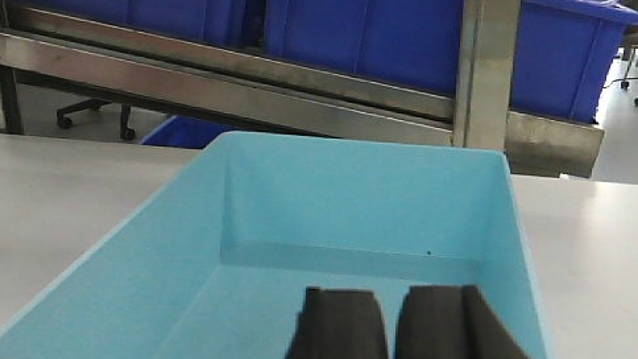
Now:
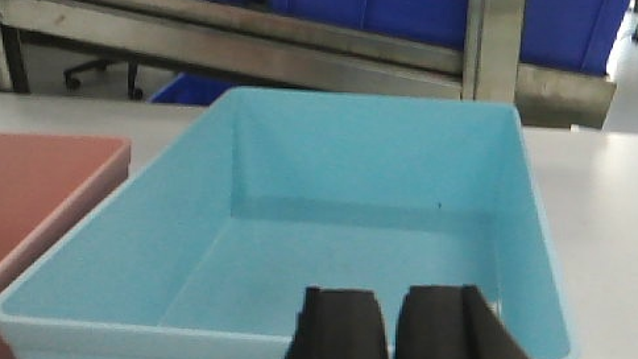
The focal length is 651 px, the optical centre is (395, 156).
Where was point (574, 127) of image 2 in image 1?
[563, 175]
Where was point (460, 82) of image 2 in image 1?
[451, 127]
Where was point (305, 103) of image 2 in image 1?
[297, 148]
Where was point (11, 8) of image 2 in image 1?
[8, 48]
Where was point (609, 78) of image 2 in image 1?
[598, 125]
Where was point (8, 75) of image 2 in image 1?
[2, 115]
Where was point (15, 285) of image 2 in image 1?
[0, 332]
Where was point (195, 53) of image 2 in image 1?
[189, 95]
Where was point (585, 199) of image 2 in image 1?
[575, 247]
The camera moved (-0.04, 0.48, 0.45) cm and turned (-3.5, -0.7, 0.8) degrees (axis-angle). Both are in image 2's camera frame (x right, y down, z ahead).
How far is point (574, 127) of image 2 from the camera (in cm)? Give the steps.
Match in image 1: (563, 175)
Lens distortion: small
With the camera's turn undone = (563, 175) rotated by (3.5, 0.7, -0.8) degrees = (572, 133)
Shift in y = 133 − 127 = 6 px, too small to triangulate
Depth ≈ 80.7 cm
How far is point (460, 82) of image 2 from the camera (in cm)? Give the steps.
Match in image 1: (451, 127)
Lens distortion: small
With the camera's turn undone = (451, 127) rotated by (3.5, 0.7, -0.8) degrees = (459, 86)
Shift in y = 86 − 82 = 4 px, too small to triangulate
Depth ≈ 75.5 cm
